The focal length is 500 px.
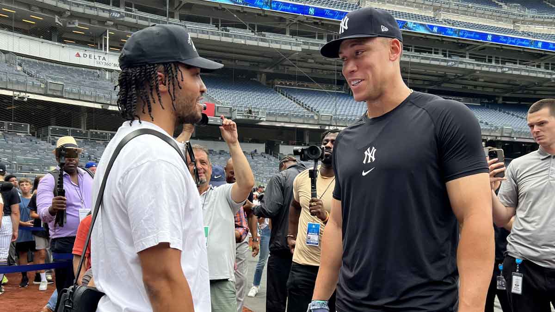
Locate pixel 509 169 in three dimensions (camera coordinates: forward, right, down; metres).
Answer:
(3.93, 1.84, 0.11)

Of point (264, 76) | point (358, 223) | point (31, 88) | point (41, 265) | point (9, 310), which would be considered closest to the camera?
point (358, 223)

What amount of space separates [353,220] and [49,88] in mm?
25031

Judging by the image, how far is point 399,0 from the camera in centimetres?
3919

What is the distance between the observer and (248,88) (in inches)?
1351

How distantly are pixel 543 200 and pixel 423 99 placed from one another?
2144mm

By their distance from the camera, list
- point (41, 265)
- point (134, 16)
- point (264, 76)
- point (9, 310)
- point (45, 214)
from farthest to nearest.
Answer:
1. point (264, 76)
2. point (134, 16)
3. point (9, 310)
4. point (45, 214)
5. point (41, 265)

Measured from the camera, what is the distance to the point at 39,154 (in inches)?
761

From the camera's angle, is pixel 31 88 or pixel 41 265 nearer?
pixel 41 265

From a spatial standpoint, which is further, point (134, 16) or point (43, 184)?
point (134, 16)

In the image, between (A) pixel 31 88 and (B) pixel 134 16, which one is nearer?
(A) pixel 31 88

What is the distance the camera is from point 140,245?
4.78 feet

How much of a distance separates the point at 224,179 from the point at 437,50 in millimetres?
37986

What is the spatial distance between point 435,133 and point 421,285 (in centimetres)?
58

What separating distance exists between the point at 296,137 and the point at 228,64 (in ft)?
23.2

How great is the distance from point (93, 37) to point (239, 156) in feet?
96.5

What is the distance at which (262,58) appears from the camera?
1361 inches

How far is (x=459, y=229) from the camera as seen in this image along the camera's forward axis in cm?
203

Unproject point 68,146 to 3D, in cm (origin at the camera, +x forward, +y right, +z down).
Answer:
(549, -231, -10)

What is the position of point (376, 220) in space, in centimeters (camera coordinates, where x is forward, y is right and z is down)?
(199, 40, 26)

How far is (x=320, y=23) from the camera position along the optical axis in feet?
116

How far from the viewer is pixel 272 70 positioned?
36.3m

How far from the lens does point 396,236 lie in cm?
195
